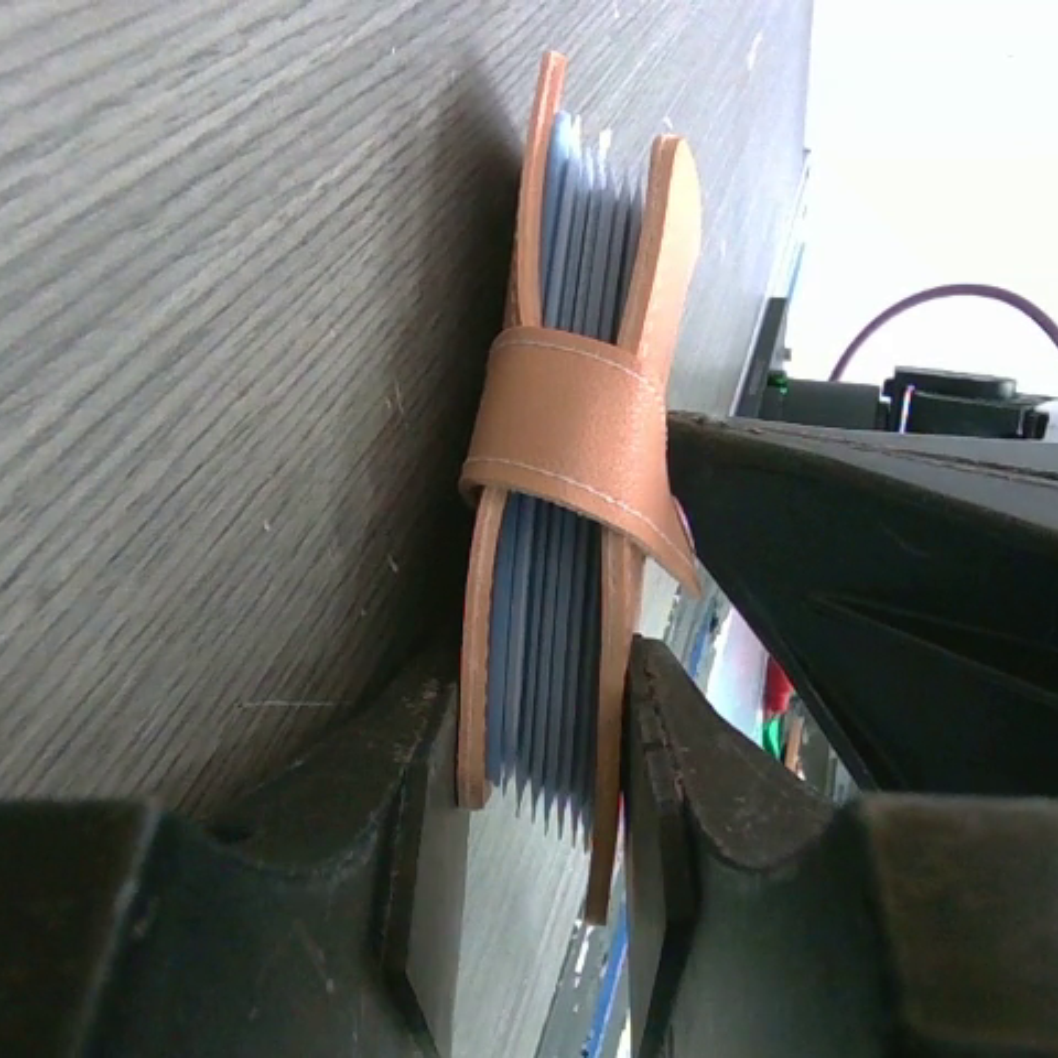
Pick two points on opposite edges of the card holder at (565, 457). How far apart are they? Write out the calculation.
True span ≈ 2.8 cm
Edge pixels: (461, 485), (668, 488)
Span in pixels = sqrt((668 - 461)^2 + (488 - 485)^2) = 207 px
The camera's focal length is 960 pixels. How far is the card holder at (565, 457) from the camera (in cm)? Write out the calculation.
Depth = focal length * true span / span in pixels = 960 * 2.8 / 207 = 13.0 cm
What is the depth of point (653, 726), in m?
0.10
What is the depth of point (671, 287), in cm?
13.9
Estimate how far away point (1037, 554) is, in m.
0.13
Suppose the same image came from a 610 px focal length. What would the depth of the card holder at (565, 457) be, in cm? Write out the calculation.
Depth = focal length * true span / span in pixels = 610 * 2.8 / 207 = 8.3 cm
